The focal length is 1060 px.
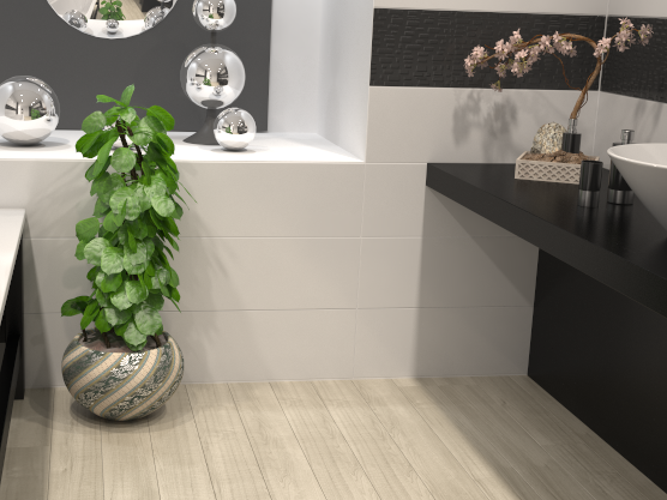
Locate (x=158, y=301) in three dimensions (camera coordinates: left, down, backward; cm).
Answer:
(59, 17, -356)

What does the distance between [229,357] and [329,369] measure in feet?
1.28

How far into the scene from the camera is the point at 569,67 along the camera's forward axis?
13.2 ft

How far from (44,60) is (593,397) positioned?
8.34 feet

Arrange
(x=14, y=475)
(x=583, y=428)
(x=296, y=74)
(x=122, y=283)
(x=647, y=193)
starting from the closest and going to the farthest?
(x=647, y=193) → (x=14, y=475) → (x=122, y=283) → (x=583, y=428) → (x=296, y=74)

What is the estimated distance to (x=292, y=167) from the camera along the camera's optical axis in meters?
3.87

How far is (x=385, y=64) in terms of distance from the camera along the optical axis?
12.7 feet

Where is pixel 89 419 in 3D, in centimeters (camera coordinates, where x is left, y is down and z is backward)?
(83, 58, -359)

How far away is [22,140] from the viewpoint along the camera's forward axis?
388cm

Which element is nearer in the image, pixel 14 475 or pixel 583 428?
pixel 14 475

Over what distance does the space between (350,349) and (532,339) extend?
727 mm

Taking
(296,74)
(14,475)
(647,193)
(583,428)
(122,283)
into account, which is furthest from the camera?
(296,74)

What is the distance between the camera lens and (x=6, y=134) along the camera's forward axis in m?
3.86

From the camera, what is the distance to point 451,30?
389 cm

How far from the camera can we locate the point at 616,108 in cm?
396

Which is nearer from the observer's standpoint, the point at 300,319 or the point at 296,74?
the point at 300,319

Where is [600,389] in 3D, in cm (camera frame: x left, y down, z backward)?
(-91, 47, -370)

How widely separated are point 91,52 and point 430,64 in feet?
4.80

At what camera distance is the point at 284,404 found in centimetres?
383

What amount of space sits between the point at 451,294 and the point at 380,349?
13.6 inches

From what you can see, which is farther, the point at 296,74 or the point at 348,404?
the point at 296,74

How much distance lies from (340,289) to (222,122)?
0.77 meters

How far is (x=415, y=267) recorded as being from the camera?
4070mm
